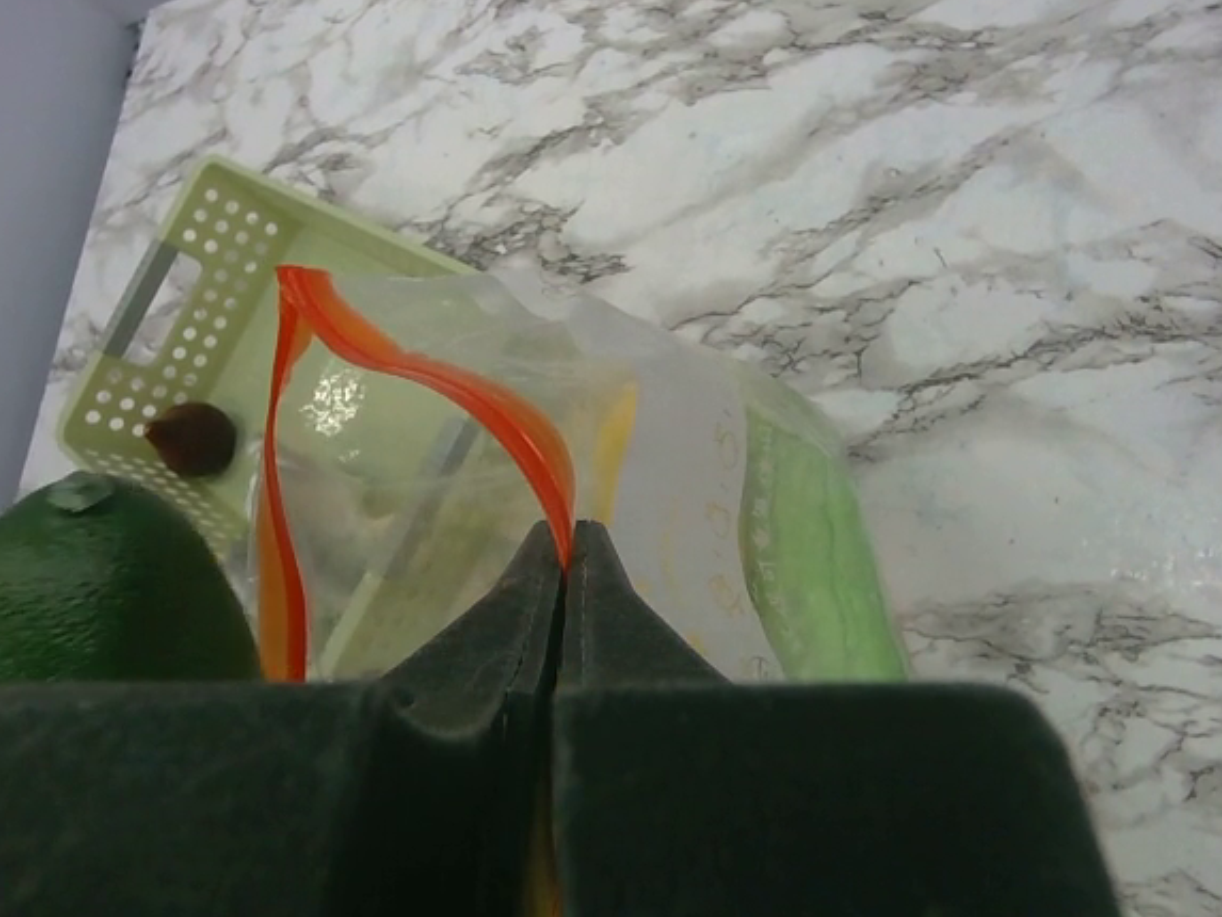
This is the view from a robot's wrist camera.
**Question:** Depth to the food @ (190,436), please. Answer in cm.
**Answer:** ~53 cm

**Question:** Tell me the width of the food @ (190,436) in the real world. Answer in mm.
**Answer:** ~46 mm

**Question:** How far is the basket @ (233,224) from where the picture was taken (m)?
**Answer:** ~0.55 m

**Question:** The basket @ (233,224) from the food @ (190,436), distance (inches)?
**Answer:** ~6 in

